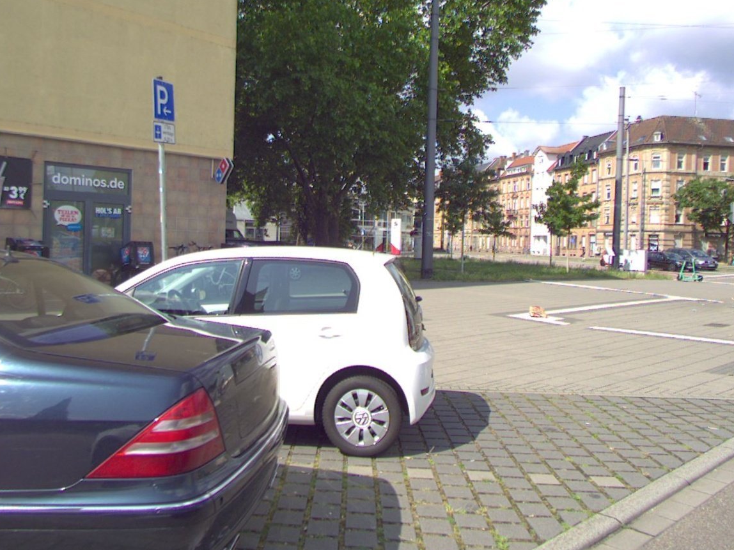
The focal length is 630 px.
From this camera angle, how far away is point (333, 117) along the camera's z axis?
79.7ft

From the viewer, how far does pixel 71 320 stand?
3.05 metres

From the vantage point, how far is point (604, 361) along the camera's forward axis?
29.2 ft

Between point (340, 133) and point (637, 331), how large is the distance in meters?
14.9

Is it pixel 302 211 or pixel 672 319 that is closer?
pixel 672 319

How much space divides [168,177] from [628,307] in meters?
11.6

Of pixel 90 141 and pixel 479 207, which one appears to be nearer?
pixel 90 141

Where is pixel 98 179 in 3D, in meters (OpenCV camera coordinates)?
(-5.83, -1.99, 13.13)

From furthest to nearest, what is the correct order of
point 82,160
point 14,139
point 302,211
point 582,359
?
1. point 302,211
2. point 82,160
3. point 14,139
4. point 582,359

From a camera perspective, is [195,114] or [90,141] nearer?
[90,141]

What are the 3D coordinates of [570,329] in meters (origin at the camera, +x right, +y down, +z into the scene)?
(3.63, 0.95, 12.11)

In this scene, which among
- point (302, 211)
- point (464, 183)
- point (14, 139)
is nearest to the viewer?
point (14, 139)

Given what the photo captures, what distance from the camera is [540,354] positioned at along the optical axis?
361 inches

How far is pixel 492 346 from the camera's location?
9907 millimetres

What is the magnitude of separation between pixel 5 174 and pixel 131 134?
283 centimetres

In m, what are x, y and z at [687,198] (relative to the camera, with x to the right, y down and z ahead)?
(39.57, -9.26, 84.44)

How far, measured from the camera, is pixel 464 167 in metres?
25.8

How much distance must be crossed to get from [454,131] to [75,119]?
95.6 ft

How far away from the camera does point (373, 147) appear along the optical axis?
2627 cm

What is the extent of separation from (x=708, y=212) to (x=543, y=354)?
84360 mm

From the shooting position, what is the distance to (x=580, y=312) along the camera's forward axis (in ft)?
49.6

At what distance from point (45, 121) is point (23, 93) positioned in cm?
64

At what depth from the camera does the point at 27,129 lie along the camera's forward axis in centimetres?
1191
